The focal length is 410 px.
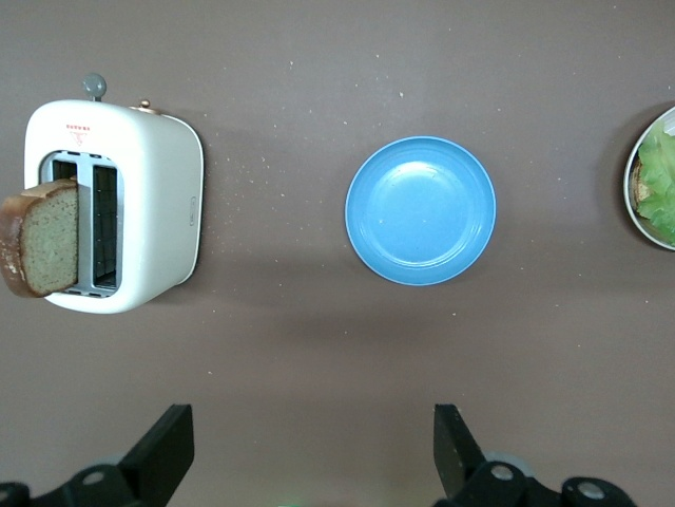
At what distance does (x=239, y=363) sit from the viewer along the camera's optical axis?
2.046ft

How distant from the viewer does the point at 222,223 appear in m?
0.579

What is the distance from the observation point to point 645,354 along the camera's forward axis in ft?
1.957

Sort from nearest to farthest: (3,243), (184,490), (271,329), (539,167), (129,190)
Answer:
1. (3,243)
2. (129,190)
3. (539,167)
4. (271,329)
5. (184,490)

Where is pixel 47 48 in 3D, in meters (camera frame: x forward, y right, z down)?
(0.538, -0.389, -0.279)

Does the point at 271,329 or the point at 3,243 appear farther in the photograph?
the point at 271,329

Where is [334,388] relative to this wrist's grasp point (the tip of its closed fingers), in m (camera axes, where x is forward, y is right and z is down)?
(0.462, 0.001, 0.137)

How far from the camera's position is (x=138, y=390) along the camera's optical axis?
2.099 feet

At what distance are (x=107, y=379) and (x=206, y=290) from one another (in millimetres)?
225

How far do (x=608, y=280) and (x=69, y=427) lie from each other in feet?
2.827

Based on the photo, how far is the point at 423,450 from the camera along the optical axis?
642 mm

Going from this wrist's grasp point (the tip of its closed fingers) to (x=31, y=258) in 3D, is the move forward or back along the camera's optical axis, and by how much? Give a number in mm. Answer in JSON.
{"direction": "forward", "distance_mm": 202}

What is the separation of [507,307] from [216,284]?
1.394 ft

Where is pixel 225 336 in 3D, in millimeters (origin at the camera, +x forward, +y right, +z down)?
(615, -175, 118)

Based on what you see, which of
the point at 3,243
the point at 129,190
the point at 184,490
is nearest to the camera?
the point at 3,243

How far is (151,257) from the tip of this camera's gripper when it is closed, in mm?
346

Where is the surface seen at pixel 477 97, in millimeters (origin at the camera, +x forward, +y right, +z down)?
(533, 178, -210)

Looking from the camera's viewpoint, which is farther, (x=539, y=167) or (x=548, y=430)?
(x=548, y=430)

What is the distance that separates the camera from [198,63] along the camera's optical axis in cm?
53.6

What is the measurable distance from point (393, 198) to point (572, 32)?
0.304 metres

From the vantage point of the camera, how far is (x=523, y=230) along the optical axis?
56.6 cm

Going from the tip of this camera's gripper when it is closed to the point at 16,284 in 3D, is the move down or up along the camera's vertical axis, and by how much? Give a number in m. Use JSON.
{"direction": "up", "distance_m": 0.039}

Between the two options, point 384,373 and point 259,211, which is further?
point 384,373

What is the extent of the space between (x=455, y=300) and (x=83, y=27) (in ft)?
2.043

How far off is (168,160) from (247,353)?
307 millimetres

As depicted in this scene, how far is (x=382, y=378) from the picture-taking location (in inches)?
24.40

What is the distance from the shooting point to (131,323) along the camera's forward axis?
616 millimetres
